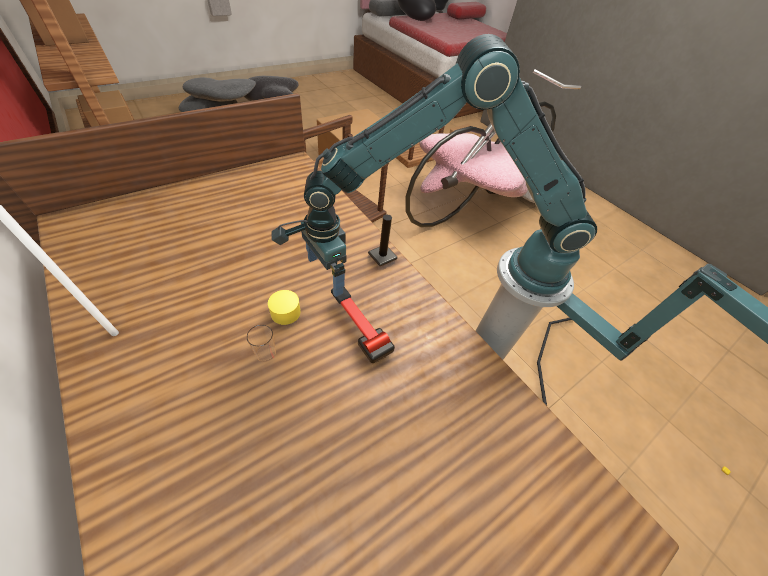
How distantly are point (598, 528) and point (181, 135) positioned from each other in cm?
151.9

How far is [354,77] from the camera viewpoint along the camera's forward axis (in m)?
3.833

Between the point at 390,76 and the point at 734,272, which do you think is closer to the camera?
the point at 734,272

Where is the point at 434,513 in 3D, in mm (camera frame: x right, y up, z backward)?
(96, -430, -654)

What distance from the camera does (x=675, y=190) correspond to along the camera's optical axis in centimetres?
232.4

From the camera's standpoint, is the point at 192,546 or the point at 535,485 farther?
the point at 535,485

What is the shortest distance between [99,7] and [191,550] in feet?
12.504

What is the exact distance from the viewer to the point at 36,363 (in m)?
0.903

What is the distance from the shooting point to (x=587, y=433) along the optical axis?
1.512 metres

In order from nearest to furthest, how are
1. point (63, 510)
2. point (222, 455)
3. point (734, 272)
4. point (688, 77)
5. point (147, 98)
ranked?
1. point (222, 455)
2. point (63, 510)
3. point (688, 77)
4. point (734, 272)
5. point (147, 98)

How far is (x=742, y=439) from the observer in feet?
5.123

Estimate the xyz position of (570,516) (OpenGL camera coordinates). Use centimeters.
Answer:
(36.5, -44.7, -67.1)

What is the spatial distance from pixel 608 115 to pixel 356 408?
2.835 m

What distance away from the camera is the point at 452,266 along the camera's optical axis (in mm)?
2092

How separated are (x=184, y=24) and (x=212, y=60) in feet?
1.078

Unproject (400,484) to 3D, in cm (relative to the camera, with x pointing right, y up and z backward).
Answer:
(3.3, -38.9, -67.9)

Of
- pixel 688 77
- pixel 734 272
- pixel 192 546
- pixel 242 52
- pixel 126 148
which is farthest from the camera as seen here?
pixel 242 52

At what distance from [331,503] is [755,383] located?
2.293 meters

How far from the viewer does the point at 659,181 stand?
7.802ft

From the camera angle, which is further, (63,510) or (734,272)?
(734,272)

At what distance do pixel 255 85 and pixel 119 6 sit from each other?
1087mm

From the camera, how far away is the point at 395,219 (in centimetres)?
232.6

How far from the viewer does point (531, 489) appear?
27.38 inches
